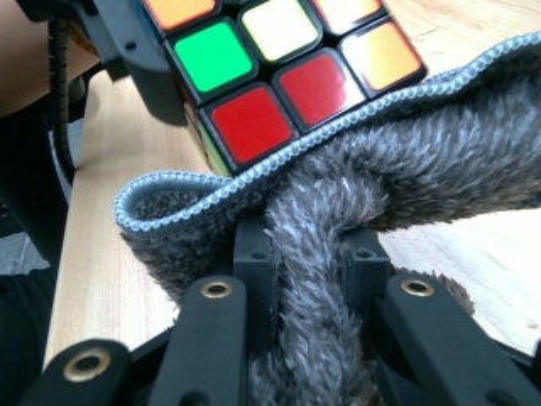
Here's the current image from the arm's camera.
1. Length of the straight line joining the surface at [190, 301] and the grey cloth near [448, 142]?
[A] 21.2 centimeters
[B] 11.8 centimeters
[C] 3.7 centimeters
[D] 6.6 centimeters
[D] 6.6 centimeters
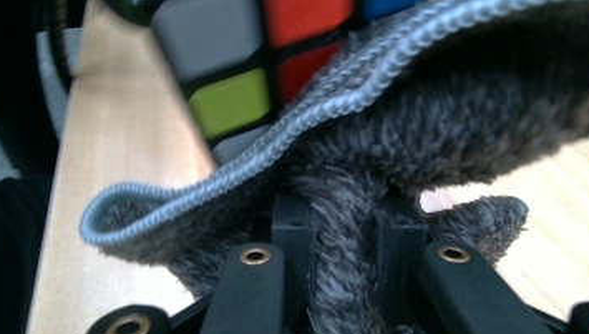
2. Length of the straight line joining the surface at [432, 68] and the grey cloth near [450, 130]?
1.5 centimeters
